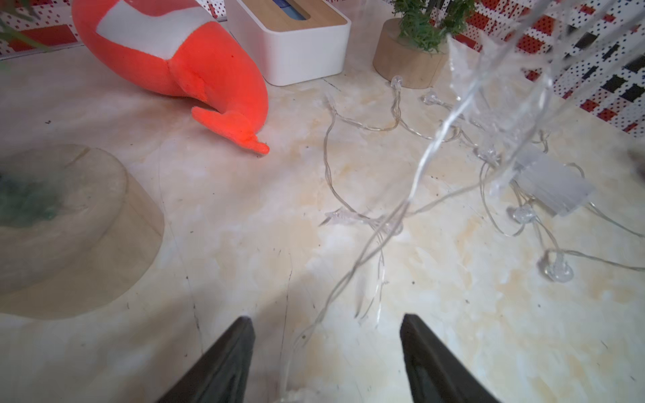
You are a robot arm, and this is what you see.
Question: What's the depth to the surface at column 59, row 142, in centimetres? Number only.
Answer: 21.1

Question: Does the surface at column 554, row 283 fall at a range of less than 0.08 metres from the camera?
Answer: nope

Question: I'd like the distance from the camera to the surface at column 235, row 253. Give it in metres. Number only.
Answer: 0.178

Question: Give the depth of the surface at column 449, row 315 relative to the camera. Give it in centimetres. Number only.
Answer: 17.4

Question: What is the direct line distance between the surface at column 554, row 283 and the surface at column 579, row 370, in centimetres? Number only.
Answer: 6.2

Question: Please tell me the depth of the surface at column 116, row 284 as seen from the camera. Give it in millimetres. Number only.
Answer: 143

